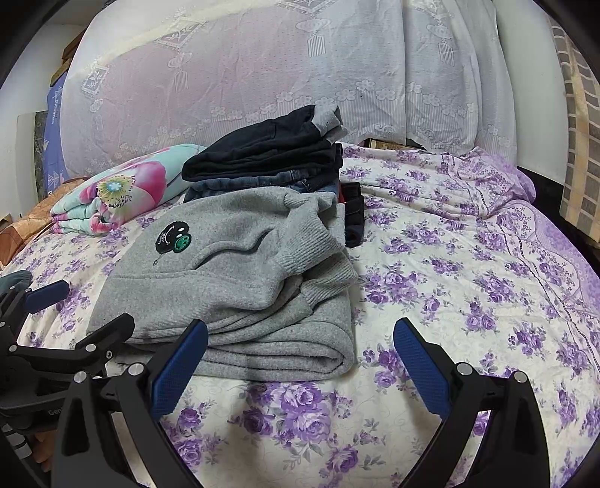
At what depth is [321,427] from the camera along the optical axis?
114 mm

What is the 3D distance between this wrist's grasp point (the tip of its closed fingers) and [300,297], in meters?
0.028

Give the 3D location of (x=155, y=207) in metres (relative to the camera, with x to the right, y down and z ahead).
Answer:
(-0.344, -0.113, 0.454)

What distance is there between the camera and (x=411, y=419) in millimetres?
113

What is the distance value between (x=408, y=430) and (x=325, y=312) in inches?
4.09

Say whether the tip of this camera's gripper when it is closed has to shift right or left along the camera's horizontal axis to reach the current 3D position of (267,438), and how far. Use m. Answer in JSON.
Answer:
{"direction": "left", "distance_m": 0.022}

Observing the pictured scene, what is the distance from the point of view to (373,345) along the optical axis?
6.77 inches

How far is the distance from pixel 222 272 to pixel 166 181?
0.444 meters

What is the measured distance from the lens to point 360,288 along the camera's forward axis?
0.237 meters

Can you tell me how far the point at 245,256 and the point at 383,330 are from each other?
0.135 metres

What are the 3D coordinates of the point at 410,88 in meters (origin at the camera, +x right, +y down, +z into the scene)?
(0.290, -0.449, 0.451)

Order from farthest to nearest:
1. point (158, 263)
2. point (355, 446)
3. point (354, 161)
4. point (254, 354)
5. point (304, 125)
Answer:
1. point (354, 161)
2. point (304, 125)
3. point (158, 263)
4. point (254, 354)
5. point (355, 446)

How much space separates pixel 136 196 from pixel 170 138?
1.306 ft

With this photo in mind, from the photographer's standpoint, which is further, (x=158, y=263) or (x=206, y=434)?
(x=158, y=263)

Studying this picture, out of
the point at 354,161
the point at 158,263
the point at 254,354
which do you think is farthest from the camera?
the point at 354,161

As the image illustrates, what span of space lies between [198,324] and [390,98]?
25.35 inches

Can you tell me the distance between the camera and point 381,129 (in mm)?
524

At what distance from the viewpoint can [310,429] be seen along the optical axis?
4.46 inches

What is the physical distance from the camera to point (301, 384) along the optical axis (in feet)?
0.474

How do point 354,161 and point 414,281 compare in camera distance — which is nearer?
point 414,281

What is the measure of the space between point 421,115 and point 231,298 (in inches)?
25.65

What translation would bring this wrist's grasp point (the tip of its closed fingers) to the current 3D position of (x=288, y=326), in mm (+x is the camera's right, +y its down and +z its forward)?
(-10, 10, 18)

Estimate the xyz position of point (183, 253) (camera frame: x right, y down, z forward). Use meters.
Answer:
(-0.101, -0.001, 0.178)

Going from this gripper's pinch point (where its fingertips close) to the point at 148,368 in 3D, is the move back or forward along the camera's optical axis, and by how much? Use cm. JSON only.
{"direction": "back", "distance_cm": 6.5}

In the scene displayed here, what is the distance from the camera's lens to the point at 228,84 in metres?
0.536

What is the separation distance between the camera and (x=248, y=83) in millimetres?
533

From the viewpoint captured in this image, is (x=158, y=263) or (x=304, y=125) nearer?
(x=158, y=263)
